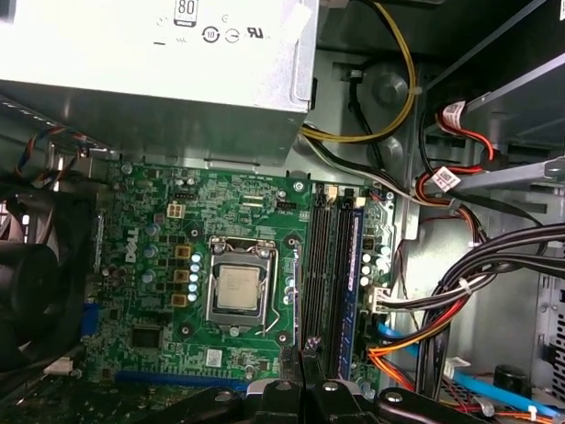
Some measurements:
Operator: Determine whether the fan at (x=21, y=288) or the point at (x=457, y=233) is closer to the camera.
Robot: The fan at (x=21, y=288) and the point at (x=457, y=233) differ in depth, and the closer of them is the fan at (x=21, y=288).
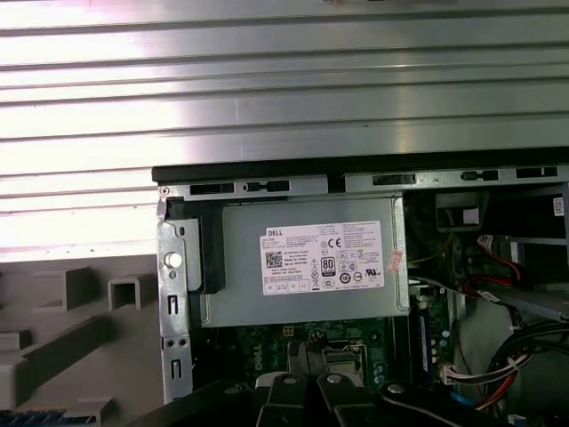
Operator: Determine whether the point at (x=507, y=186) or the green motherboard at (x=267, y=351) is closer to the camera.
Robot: The point at (x=507, y=186) and the green motherboard at (x=267, y=351) differ in depth, and the closer of them is the point at (x=507, y=186).
